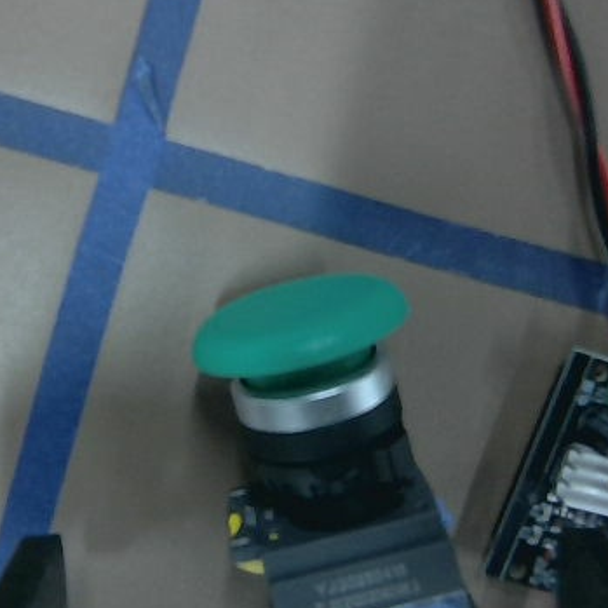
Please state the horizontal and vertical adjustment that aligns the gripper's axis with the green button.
0.1 inches left, 2.0 inches up
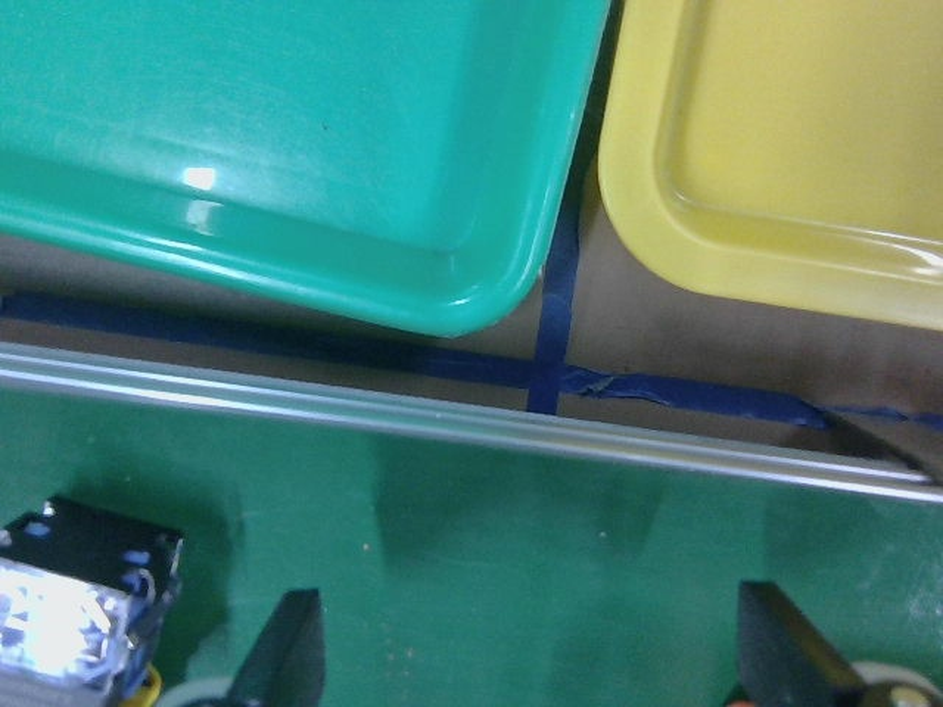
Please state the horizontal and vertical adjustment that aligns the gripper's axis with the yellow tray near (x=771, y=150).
3.0 inches right, 4.4 inches up
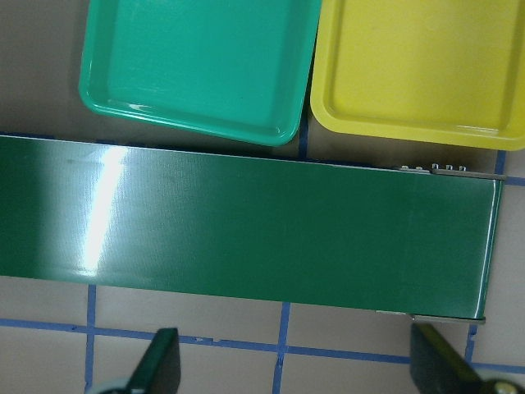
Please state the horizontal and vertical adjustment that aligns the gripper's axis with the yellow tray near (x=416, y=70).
6.4 inches right, 6.8 inches up
